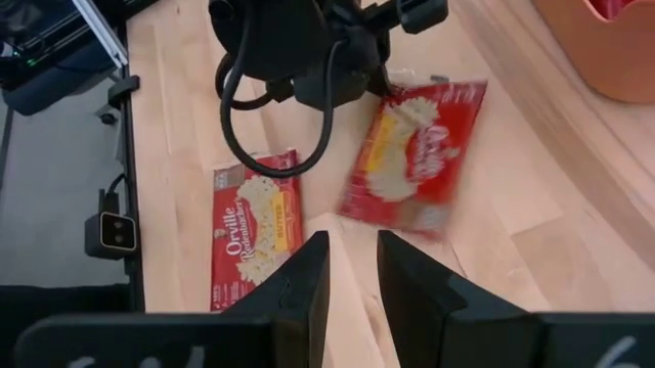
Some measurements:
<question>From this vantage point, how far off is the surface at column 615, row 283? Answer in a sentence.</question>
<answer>The surface at column 615, row 283 lies at roughly 24.3 centimeters from the camera.</answer>
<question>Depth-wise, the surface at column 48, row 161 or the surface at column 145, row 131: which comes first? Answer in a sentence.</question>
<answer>Comparing the surface at column 48, row 161 and the surface at column 145, row 131, the smaller distance from the camera belongs to the surface at column 145, row 131.</answer>
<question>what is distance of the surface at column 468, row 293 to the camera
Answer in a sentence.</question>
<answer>From the viewpoint of this photo, the surface at column 468, row 293 is 6.4 centimeters away.</answer>
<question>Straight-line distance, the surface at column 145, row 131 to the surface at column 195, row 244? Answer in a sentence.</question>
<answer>Between the surface at column 145, row 131 and the surface at column 195, row 244, the distance is 20.5 centimeters.</answer>
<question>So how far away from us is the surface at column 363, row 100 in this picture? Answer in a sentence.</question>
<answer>The camera depth at the surface at column 363, row 100 is 36.8 centimeters.</answer>
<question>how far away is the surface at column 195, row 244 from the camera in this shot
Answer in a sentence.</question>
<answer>The surface at column 195, row 244 lies at roughly 37.4 centimeters from the camera.</answer>
